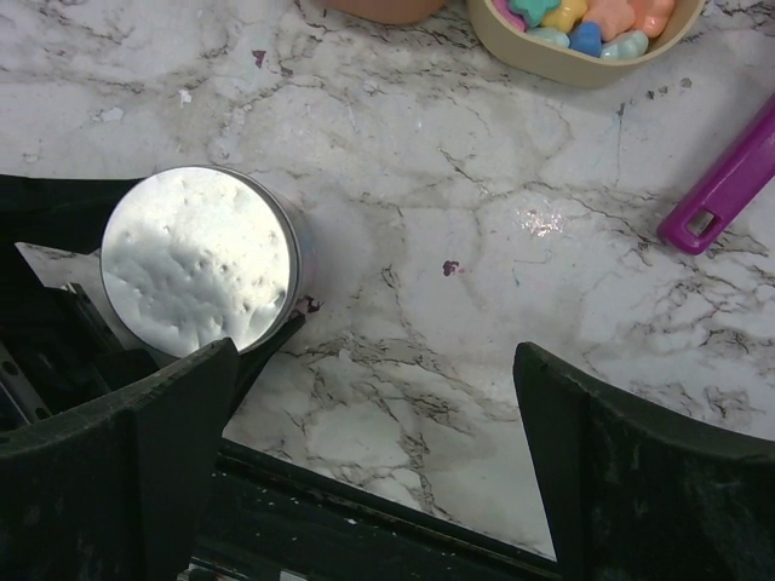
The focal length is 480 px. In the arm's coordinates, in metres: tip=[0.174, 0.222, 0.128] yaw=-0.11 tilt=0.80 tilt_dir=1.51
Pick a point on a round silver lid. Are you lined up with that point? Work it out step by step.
Round silver lid: pixel (197, 263)
Spot straight below the gripper: (392, 314)
Offset right in the picture: about -0.077 m
Offset up in the picture: about 0.030 m
Picture right, in the arm's axes = (cos(yaw), sin(yaw)) = (cos(-0.11), sin(-0.11)) = (0.994, -0.110)
Picture up, in the arm's axes = (-sin(yaw), cos(yaw)) = (0.110, 0.994)
Move = offset right * picture right + offset up * picture up = -0.077 * (0.994, -0.110) + 0.030 * (0.110, 0.994) = (-0.073, 0.038) m
Target = tip + move = (0.174, 0.222) + (-0.073, 0.038) = (0.101, 0.260) m
Length of the move = sqrt((-0.073)^2 + 0.038^2) = 0.082 m
Lined up (within 0.02 m)? 0.082 >= 0.02, so no
